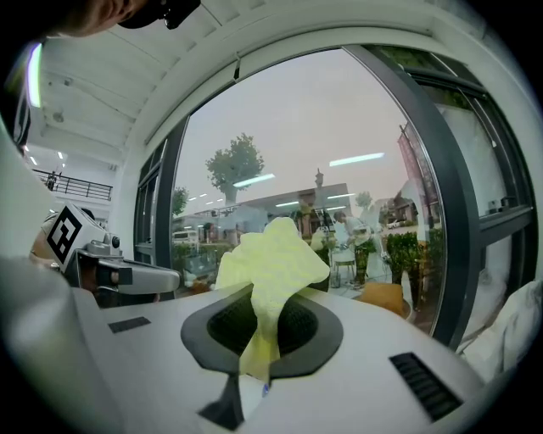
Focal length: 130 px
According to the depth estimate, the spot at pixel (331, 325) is 4.8 centimeters from the camera.
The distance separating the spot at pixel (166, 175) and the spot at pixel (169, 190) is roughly 13.8 centimeters.
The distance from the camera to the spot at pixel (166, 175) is 89.1 centimeters.
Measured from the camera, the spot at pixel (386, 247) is 39.6 centimeters away.
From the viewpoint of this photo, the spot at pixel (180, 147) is 99.9 centimeters away.
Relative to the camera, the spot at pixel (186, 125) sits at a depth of 103.8 centimeters.
